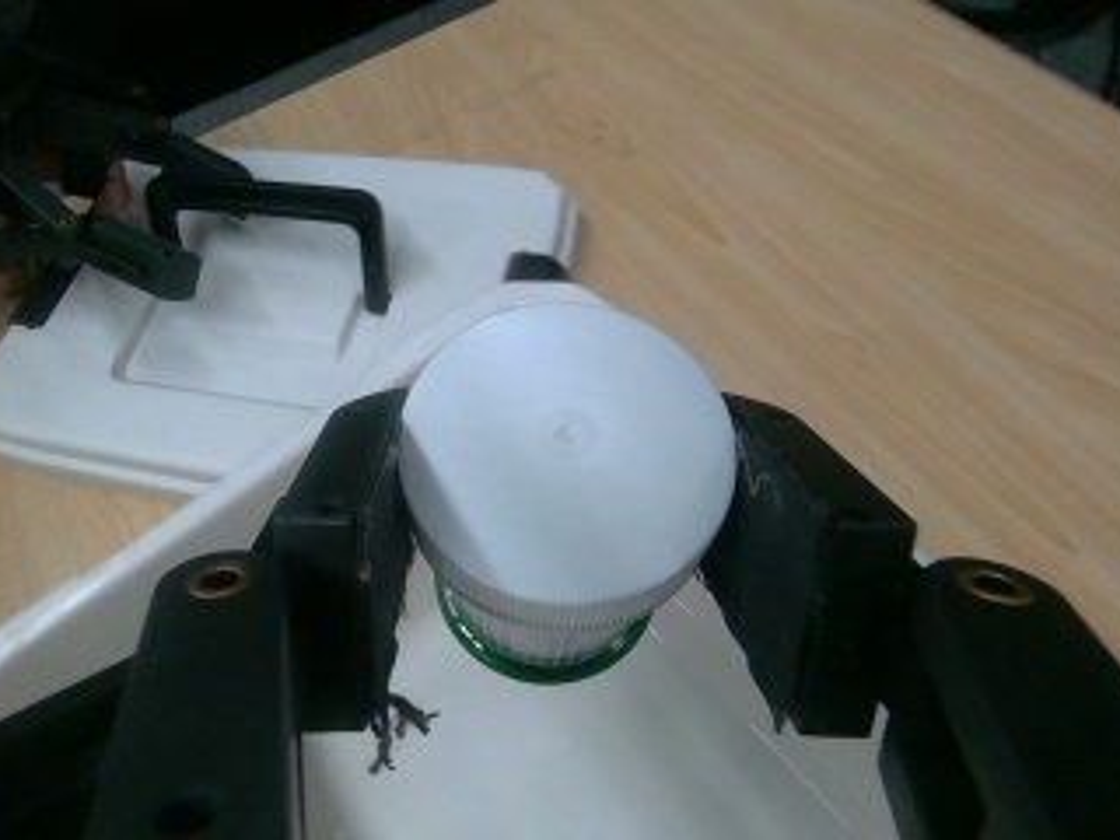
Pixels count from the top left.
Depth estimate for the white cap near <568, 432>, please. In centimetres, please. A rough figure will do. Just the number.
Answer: 9
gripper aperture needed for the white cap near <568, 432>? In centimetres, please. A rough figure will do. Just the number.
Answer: 4
